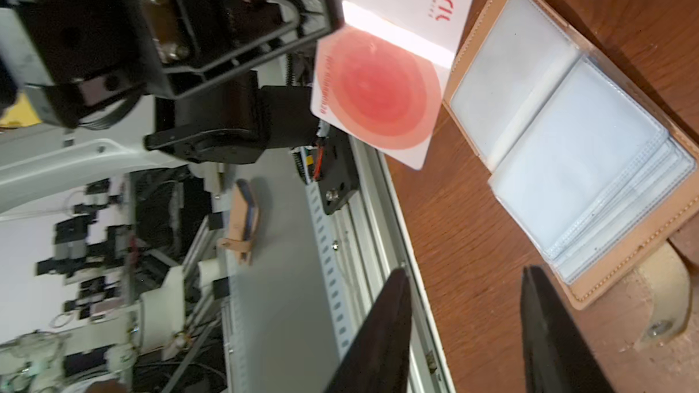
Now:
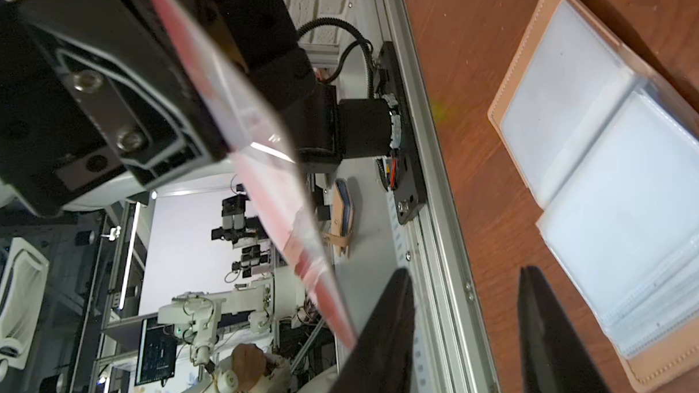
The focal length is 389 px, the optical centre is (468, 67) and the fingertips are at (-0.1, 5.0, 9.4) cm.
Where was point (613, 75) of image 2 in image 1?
[562, 48]
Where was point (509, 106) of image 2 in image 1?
[460, 84]
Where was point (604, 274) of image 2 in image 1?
[549, 215]
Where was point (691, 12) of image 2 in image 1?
[623, 1]
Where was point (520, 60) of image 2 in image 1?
[473, 41]
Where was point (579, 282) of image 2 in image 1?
[527, 227]
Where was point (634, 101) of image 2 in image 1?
[579, 68]
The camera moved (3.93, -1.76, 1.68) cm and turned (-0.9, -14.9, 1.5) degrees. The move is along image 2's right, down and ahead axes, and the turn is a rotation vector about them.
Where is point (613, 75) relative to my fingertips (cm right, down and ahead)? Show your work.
In image 1: (562, 48)
Lens distortion: small
Without the rotation = (562, 48) rotated by (0.9, 14.9, -1.5) degrees = (679, 35)
Parallax in x = 679 - 613 = 66 px
Pixels from centre = 679 - 468 = 211 px
Depth = (focal length * move right - pixels from centre * move ahead) / parallax = (389 * 3.93 - 211 * 1.68) / 66 = (1528.77 - 354.48) / 66 = 1174.29 / 66 = 17.8 cm
Right of the camera = (x - centre x) * depth / focal length = (613 - 468) * 17.8 / 389 = 6.6 cm
Down from the camera = (y - centre y) * depth / focal length = (75 - 67) * 17.8 / 389 = 0.4 cm
From the fingertips = (right, down, depth) - fingertips = (6.6, 0.4, 17.8) - (-0.1, 5.0, 9.4) = (6.7, -4.6, 8.4) cm
Between the fingers? no
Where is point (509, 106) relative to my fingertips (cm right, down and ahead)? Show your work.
In image 1: (460, 84)
Lens distortion: small
Without the rotation = (460, 84) rotated by (0.9, 14.9, -1.5) degrees = (563, 77)
Parallax in x = 563 - 509 = 54 px
Pixels from centre = 563 - 468 = 95 px
Depth = (focal length * move right - pixels from centre * move ahead) / parallax = (389 * 3.93 - 95 * 1.68) / 54 = (1528.77 - 159.6) / 54 = 1369.17 / 54 = 25.4 cm
Right of the camera = (x - centre x) * depth / focal length = (509 - 468) * 25.4 / 389 = 2.7 cm
Down from the camera = (y - centre y) * depth / focal length = (106 - 67) * 25.4 / 389 = 2.5 cm
From the fingertips = (right, down, depth) - fingertips = (2.7, 2.5, 25.4) - (-0.1, 5.0, 9.4) = (2.8, -2.5, 16.0) cm
Between the fingers? no
